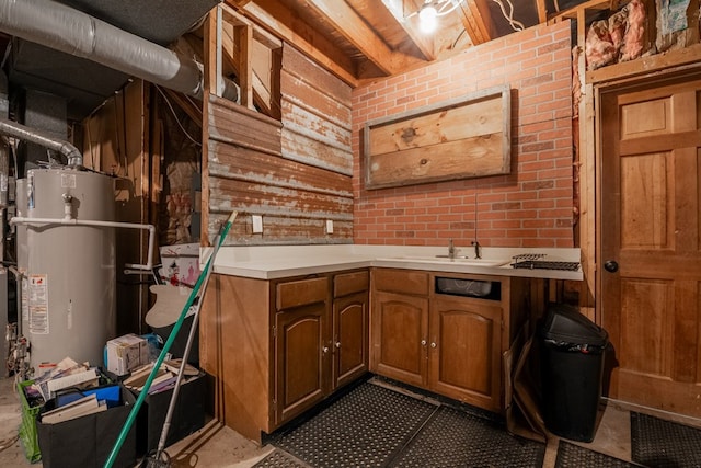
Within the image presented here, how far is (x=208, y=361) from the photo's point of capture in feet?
6.37

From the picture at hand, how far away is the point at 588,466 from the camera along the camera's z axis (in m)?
1.51

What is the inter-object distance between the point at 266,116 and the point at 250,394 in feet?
5.85

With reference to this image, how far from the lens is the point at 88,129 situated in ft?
11.9

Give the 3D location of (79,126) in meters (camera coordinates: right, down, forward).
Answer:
(-3.06, -1.21, 3.64)

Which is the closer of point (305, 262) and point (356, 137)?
point (305, 262)

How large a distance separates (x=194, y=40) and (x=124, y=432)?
300cm

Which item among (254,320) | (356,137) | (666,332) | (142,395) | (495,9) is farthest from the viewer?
(356,137)

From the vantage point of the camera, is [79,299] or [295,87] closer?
[79,299]

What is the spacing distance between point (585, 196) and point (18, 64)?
404cm

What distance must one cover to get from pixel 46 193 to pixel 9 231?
1.01 meters

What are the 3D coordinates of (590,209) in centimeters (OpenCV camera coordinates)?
(159, -16, 213)

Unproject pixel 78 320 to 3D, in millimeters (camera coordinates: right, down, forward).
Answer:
(-1778, 565, 2105)

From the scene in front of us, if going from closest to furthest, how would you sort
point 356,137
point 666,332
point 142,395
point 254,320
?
1. point 142,395
2. point 254,320
3. point 666,332
4. point 356,137

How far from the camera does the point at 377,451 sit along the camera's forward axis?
1.62 meters

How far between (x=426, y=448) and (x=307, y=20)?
9.87 feet

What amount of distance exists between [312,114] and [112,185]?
5.24 ft

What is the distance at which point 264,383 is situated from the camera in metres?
1.66

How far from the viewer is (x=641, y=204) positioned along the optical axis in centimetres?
207

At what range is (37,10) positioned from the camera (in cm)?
159

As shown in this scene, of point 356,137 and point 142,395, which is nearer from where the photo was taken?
point 142,395

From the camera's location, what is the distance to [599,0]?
208 cm

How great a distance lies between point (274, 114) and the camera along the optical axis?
245 cm
